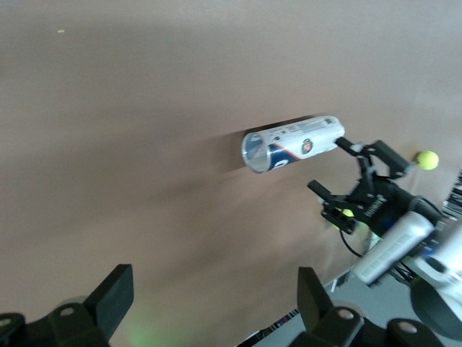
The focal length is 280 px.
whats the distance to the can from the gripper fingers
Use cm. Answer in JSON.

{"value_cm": 34.0}

